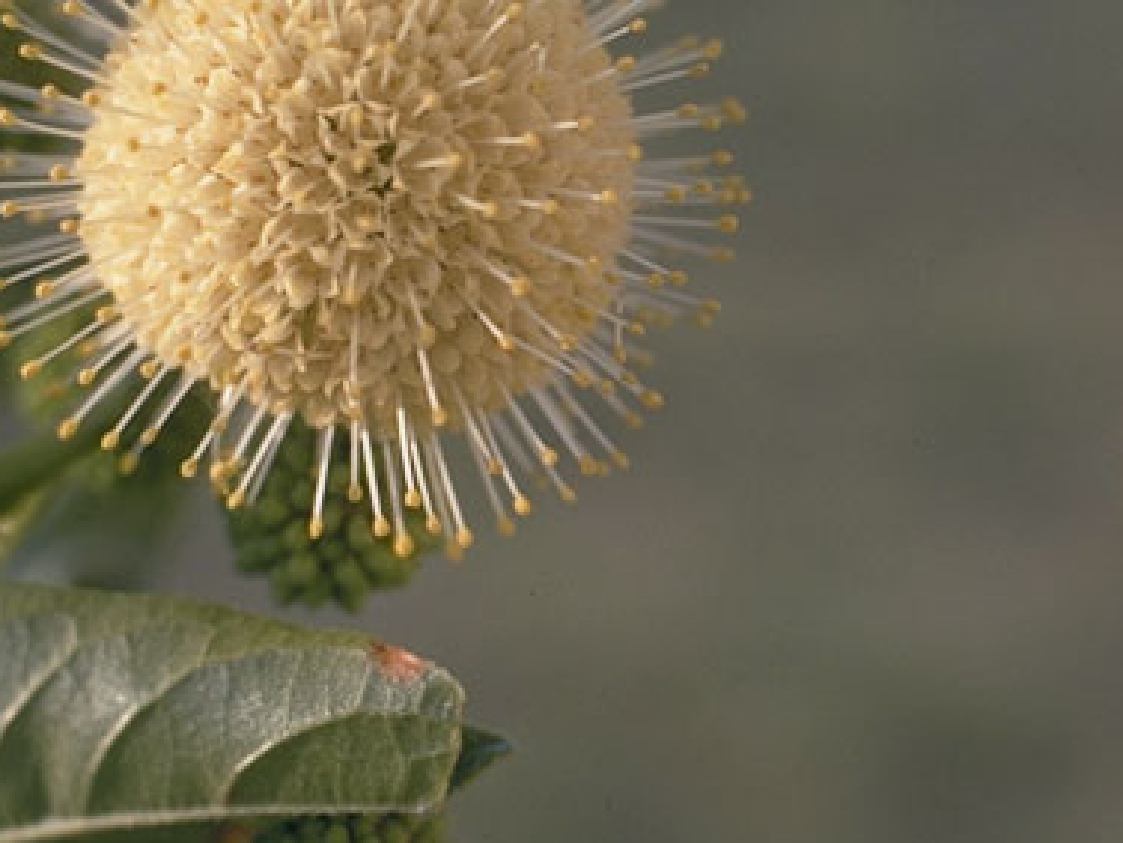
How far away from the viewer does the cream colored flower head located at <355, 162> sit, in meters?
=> 0.144 m
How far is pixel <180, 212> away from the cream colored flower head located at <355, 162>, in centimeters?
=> 0.8 cm
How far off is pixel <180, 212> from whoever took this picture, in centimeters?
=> 14.5 cm
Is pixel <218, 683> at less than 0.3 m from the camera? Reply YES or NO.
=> YES
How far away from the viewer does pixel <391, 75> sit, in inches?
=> 5.7 in
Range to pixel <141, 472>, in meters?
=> 0.155 m
